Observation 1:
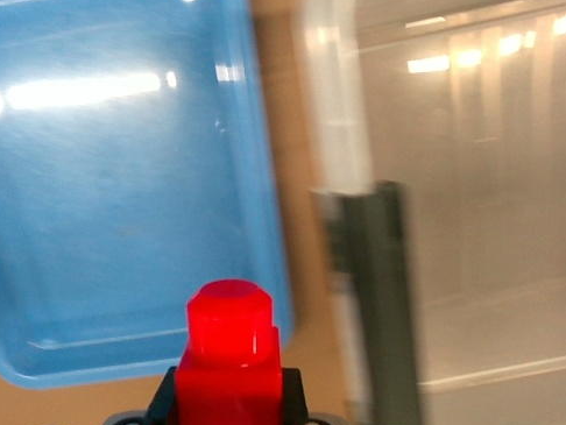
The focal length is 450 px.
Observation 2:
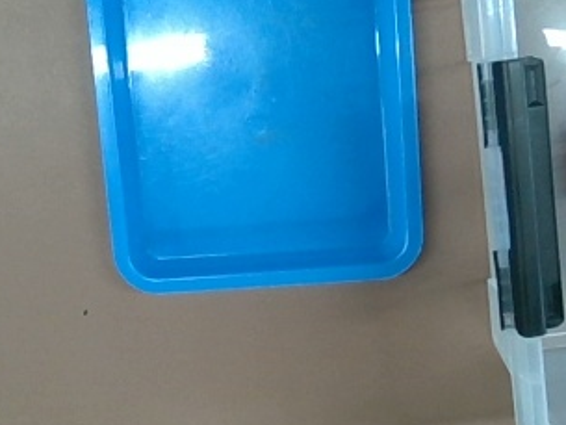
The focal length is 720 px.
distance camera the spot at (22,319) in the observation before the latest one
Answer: 15 in
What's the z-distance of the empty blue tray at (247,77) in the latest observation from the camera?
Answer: 24 in
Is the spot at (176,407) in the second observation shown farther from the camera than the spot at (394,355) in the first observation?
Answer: yes
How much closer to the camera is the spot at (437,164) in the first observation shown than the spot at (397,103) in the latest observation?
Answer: 9 in
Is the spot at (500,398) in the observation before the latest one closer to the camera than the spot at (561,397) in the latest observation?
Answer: yes
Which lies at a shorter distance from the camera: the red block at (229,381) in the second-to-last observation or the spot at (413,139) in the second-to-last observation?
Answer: the red block at (229,381) in the second-to-last observation
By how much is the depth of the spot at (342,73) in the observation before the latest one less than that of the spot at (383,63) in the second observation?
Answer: 17 in
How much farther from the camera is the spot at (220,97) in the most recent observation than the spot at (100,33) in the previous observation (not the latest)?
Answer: 11 in
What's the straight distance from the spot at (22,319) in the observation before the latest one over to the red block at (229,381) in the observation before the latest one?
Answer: 13 in
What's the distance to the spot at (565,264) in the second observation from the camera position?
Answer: 25 in
